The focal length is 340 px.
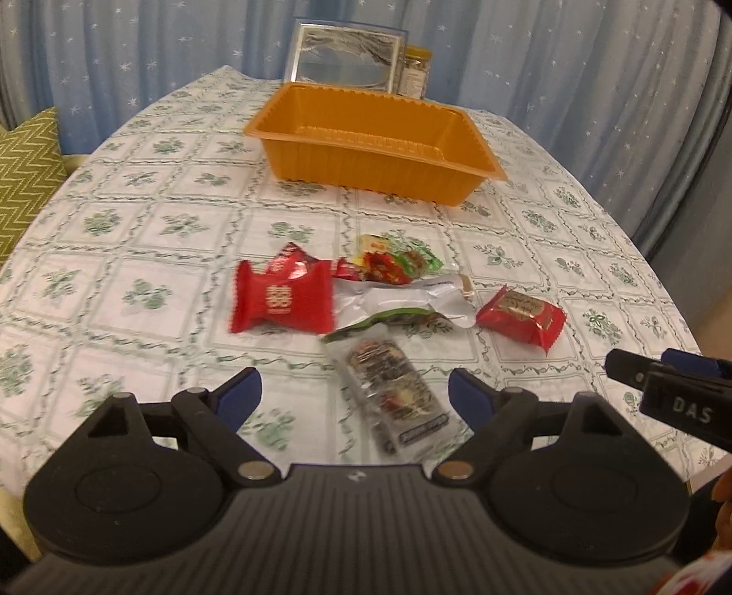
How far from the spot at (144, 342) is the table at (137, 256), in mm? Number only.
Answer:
92
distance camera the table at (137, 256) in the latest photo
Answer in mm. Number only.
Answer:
244
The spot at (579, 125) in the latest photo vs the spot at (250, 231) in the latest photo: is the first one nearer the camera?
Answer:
no
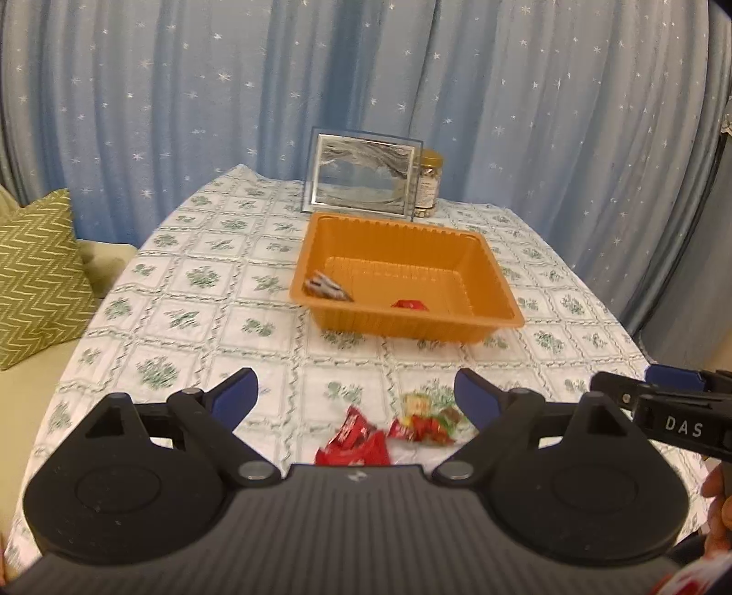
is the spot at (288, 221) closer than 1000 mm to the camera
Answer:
yes
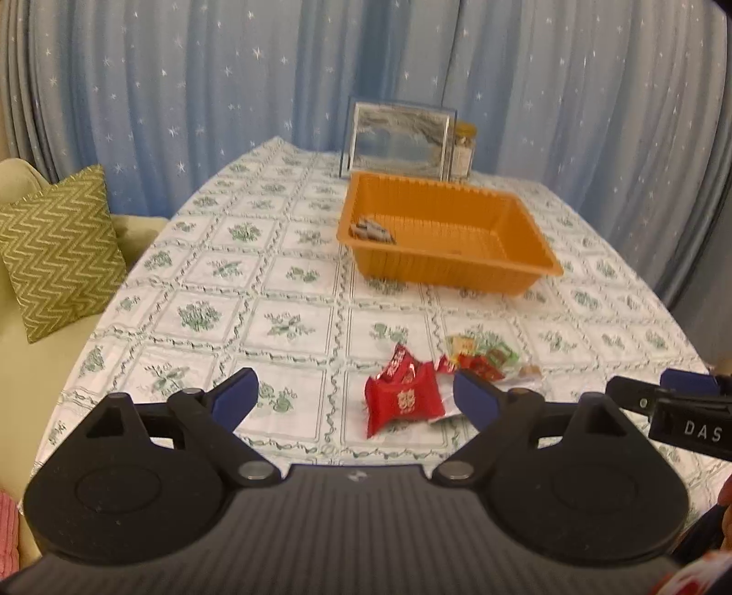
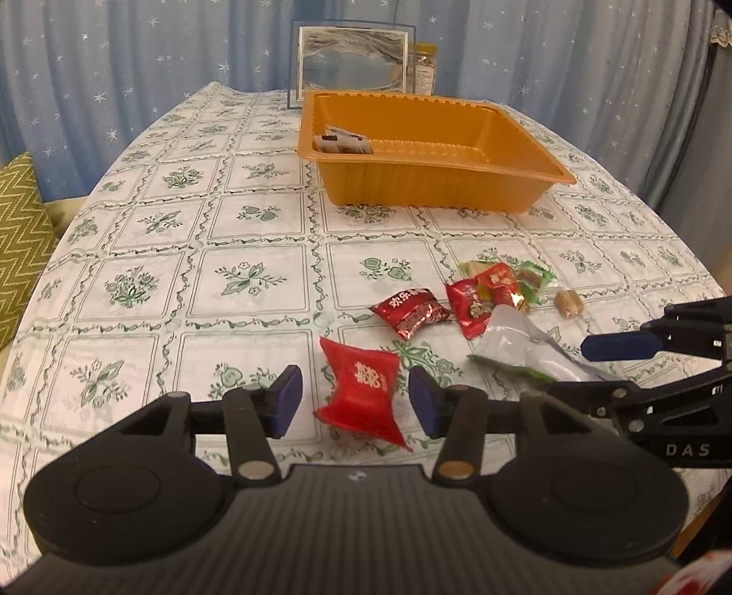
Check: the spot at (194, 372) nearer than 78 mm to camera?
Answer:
no
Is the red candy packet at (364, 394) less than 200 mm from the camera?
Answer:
yes
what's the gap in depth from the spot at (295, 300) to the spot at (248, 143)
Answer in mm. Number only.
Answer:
168
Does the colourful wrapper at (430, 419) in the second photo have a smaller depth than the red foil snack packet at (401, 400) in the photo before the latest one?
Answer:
no
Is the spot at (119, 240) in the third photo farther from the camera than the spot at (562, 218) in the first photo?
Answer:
yes
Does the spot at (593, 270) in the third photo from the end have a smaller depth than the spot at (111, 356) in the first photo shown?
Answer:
no
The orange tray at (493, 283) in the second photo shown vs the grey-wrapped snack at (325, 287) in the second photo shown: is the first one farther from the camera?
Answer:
yes
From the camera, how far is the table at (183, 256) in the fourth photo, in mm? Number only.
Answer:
247
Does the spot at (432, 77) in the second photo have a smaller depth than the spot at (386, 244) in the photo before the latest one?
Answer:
no
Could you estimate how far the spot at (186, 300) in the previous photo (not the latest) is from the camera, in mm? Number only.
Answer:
347
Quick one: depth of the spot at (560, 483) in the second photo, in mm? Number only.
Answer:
49
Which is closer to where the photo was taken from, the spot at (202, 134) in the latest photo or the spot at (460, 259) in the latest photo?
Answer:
spot at (460, 259) in the latest photo
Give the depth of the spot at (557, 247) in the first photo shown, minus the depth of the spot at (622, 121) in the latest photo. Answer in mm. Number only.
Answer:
-518
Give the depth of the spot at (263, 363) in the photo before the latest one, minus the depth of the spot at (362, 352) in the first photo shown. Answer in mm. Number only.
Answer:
99
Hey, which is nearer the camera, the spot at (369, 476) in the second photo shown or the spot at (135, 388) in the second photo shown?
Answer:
spot at (369, 476) in the second photo shown
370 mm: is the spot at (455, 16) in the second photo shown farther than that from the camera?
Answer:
yes
